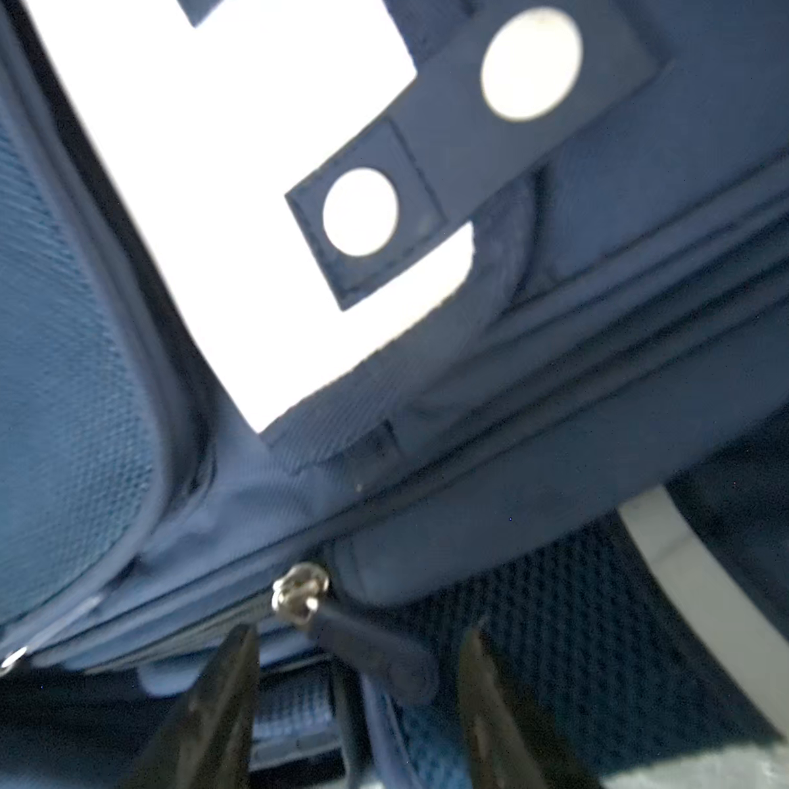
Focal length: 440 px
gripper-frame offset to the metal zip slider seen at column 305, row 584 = Left: 1.2 cm, up: 0.4 cm and forward: 1.2 cm
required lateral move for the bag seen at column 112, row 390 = Left
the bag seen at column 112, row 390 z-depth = 10.0 cm
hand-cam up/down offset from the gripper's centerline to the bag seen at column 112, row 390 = Up: 4.3 cm
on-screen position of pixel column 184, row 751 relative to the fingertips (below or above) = Below
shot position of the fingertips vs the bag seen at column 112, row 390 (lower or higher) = Lower
